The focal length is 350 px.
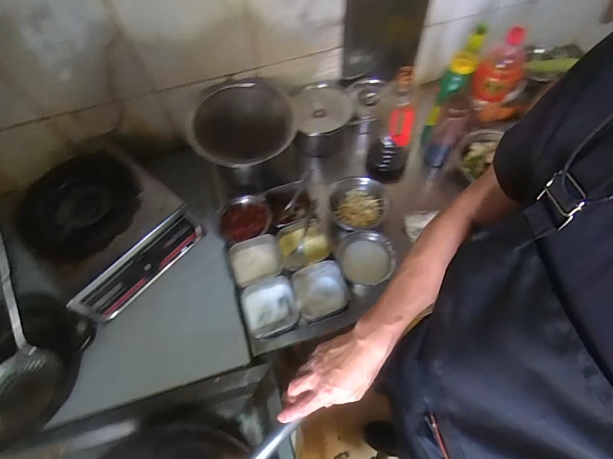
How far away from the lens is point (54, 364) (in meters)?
0.703

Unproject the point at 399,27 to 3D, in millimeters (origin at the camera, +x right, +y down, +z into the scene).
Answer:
(248, -540, 935)

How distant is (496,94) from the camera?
816mm

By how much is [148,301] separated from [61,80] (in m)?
0.505

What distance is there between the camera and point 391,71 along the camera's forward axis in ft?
3.494

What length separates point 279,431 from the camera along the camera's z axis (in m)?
0.536

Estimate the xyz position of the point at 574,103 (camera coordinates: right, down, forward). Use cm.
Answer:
(21.0, -9.9, 27.5)

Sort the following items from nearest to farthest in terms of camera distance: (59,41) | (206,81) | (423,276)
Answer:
(423,276), (59,41), (206,81)

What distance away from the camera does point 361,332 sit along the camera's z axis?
494 millimetres

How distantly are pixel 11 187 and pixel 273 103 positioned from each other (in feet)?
2.373

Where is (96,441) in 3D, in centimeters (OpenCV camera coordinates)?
(-39.0, 39.5, 65.2)

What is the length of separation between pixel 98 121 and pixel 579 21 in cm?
137.2

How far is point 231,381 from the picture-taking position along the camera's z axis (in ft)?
2.293

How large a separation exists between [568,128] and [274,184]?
729 millimetres

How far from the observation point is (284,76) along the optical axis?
0.899 meters

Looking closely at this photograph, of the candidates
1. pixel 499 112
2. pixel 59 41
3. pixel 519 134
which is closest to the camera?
pixel 519 134

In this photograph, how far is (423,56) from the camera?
3.111 feet

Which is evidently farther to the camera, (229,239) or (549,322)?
(229,239)

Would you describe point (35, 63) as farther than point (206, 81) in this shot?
No

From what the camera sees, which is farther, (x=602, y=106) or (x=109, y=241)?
(x=109, y=241)

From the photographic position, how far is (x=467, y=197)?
1.492 feet

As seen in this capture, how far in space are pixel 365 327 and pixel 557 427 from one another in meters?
0.261

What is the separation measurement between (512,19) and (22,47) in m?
1.173
